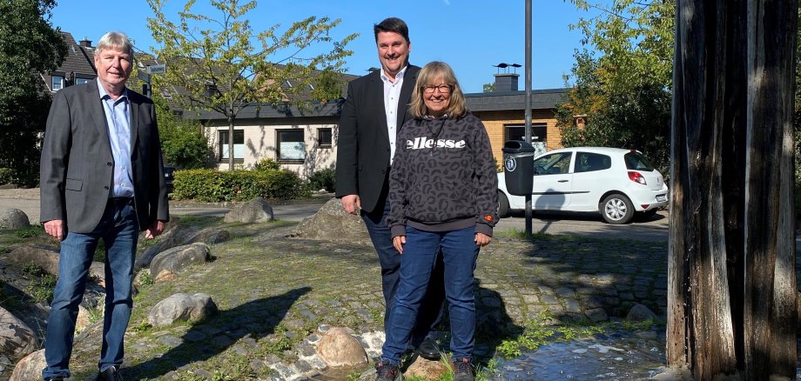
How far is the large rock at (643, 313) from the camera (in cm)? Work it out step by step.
Opposite edges: (626, 316), (656, 316)
Actual size ≈ 24.2 cm
Apparent size = 656 − 626 = 30 px
Focal length ≈ 780 px
Distance from the camera = focal length × actual size ÷ apparent size = 780 × 24.2 ÷ 30 = 629.2 cm
